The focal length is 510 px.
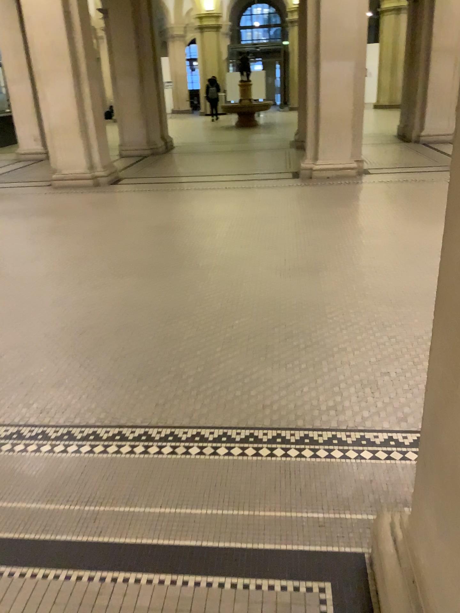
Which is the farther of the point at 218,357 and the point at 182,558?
the point at 218,357

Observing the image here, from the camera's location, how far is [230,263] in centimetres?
453

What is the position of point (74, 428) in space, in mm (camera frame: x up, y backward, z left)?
(-621, -2455, 745)

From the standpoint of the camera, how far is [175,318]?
3582mm

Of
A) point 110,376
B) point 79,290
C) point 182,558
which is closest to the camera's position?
point 182,558

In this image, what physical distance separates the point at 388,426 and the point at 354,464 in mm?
308

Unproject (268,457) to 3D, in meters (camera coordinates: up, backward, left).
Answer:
(-0.68, -2.20, -0.17)

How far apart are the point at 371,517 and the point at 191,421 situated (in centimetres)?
97

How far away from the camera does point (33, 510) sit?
1.98 metres

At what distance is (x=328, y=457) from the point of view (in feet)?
7.16

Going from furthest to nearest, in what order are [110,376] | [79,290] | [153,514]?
1. [79,290]
2. [110,376]
3. [153,514]

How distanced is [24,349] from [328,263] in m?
2.53

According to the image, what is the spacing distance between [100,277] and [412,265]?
2647mm

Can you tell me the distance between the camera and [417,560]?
1318 millimetres

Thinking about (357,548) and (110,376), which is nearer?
(357,548)

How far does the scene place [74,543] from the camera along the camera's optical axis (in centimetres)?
183

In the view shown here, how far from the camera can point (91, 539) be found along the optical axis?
1845mm

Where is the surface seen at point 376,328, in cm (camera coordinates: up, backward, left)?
(-18, -328, -95)

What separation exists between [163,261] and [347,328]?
2.04m

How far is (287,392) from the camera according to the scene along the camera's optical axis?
2650 mm

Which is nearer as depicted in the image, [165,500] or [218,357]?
[165,500]

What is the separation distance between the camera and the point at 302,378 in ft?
9.09

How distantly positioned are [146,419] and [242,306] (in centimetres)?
140
